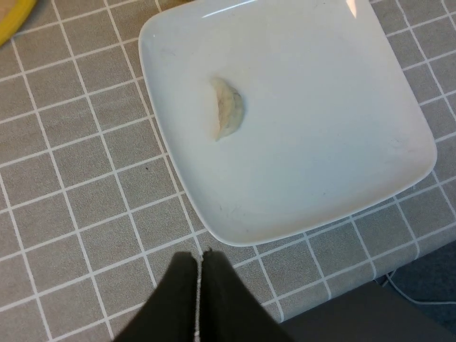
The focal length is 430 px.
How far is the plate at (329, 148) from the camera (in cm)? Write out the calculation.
Actual size ≈ 23.7 cm
Edge pixels: (166, 146), (397, 62)
Apparent size = √((397 − 166)² + (146 − 62)²) = 246 px
Depth = focal length × actual size ÷ apparent size = 430 × 23.7 ÷ 246 = 41.4 cm
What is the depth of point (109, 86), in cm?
40.5
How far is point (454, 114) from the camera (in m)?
0.431
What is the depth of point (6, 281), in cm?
36.2
